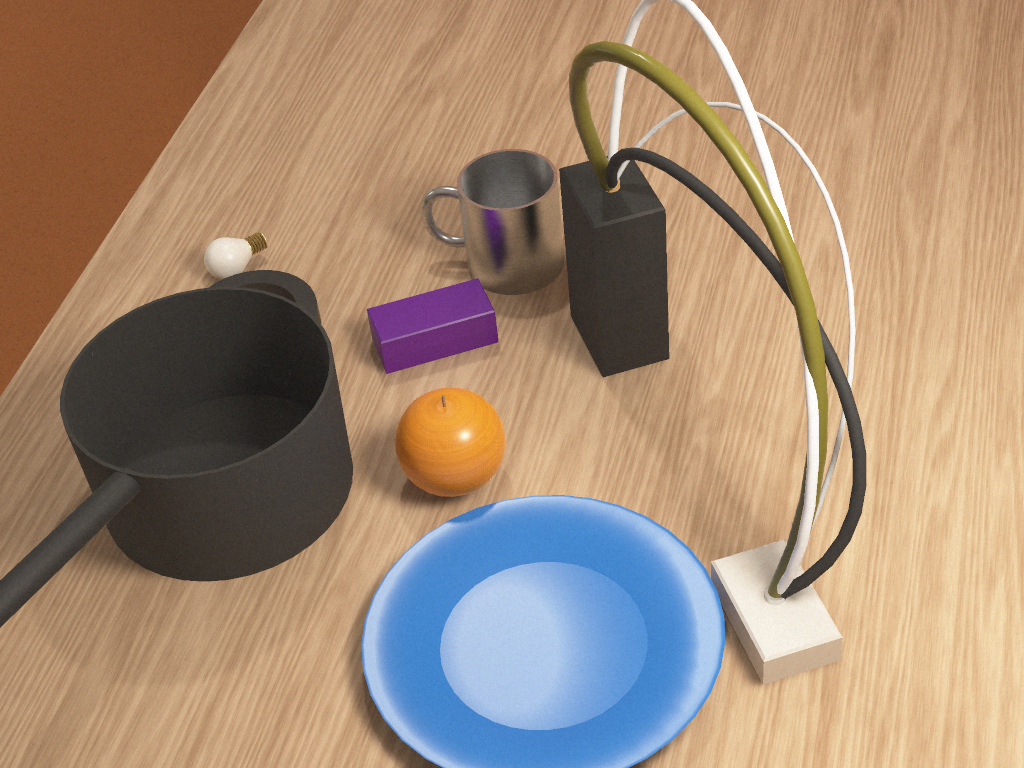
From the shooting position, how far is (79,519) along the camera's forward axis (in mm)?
1113

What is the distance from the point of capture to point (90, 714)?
115.0 cm

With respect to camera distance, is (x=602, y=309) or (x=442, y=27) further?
(x=442, y=27)

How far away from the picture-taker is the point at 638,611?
1.169 meters

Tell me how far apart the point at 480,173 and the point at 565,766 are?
55.8 cm

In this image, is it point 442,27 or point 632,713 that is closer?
point 632,713

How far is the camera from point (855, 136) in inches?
60.96

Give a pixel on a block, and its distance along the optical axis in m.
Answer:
(432, 325), 1.355 m

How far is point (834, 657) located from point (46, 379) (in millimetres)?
692

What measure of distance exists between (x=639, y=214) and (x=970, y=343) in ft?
0.995

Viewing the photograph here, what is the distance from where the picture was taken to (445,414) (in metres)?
1.223

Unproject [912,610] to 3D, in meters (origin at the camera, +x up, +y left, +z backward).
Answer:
(-0.156, -0.276, -1.155)

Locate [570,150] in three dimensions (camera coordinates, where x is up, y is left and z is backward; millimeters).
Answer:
(219, -55, -1570)

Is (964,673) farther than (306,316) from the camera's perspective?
No

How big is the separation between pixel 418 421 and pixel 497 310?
21.7 centimetres

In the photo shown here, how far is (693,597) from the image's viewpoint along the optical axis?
3.810 ft

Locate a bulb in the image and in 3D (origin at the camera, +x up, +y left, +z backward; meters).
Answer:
(232, 254), at (0.112, 0.242, -1.451)

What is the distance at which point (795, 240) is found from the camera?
144.9 centimetres

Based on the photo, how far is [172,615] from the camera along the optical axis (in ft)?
3.960
